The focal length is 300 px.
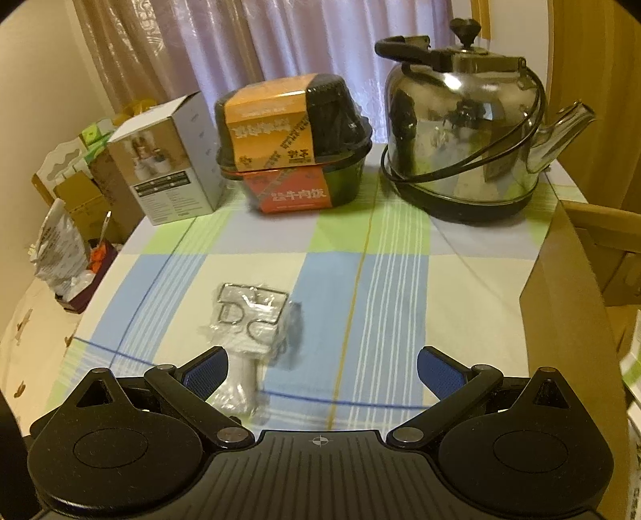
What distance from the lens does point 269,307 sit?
0.278 m

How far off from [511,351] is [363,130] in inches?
11.62

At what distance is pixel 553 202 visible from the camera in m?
0.339

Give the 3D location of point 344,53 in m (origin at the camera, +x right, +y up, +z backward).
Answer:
(0.099, 0.964, -1.018)

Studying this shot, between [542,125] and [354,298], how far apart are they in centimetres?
28.4

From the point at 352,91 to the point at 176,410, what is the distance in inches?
55.66

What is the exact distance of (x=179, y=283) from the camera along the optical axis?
1.213 ft

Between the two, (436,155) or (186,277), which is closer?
(436,155)

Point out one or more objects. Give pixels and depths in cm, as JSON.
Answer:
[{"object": "brown cardboard box", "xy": [569, 300], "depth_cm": 15.3}]

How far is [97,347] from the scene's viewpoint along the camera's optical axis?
0.323m

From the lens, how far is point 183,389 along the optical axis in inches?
2.93

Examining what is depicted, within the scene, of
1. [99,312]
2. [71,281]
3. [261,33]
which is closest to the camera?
[99,312]

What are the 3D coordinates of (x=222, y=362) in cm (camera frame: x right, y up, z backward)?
(-4.0, -3.5, -11.5)

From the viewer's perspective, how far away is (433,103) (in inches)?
10.50

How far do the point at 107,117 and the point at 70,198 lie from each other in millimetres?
434

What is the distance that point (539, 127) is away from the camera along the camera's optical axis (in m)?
0.225

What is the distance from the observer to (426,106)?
10.82 inches

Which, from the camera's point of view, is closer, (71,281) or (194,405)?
(194,405)
